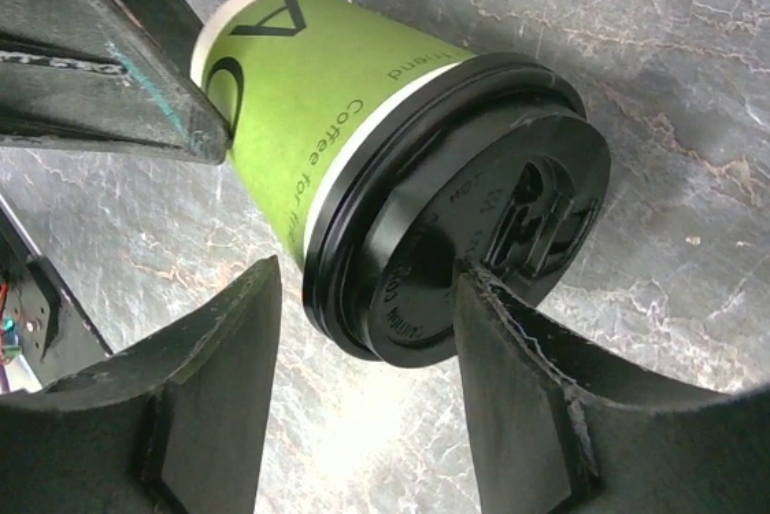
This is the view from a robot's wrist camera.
Prompt: Gripper aimed at the lid, within 5 centimetres? Write 1 for yes and 0 for no.
Response: 1

